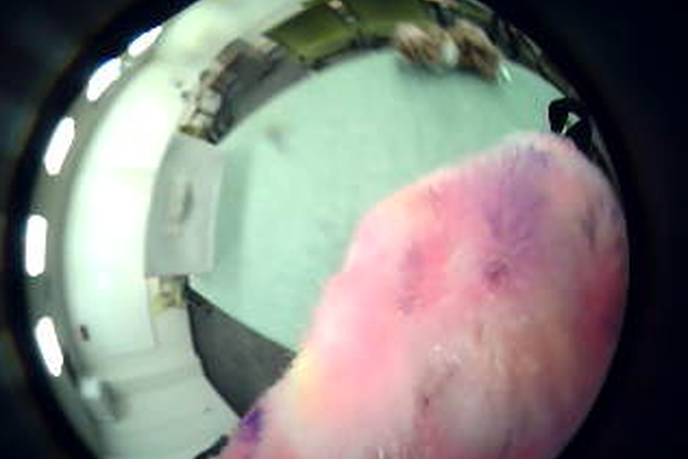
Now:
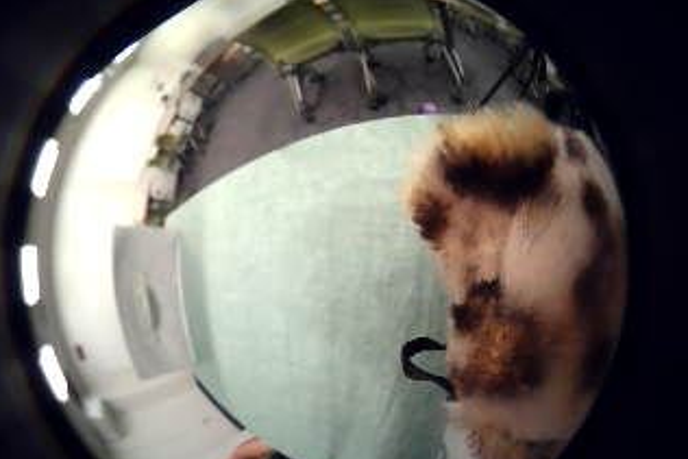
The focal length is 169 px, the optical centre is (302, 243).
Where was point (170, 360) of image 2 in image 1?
[187, 257]
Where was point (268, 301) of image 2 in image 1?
[320, 131]
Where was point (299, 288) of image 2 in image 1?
[345, 112]
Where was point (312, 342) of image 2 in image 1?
[359, 137]
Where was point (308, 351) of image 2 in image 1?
[356, 146]
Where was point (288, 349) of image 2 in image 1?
[338, 154]
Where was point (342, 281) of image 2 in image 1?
[373, 98]
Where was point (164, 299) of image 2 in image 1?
[202, 195]
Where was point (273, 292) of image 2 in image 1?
[324, 124]
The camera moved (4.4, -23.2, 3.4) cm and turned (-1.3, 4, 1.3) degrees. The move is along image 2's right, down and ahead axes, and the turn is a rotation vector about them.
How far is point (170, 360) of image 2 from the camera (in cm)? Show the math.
Same point in image 1: (187, 257)
Lens distortion: too large to triangulate
Depth ~ 26.5 cm
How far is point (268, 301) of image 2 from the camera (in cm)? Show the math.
Same point in image 1: (320, 131)
Lens distortion: too large to triangulate
Depth ~ 17.9 cm
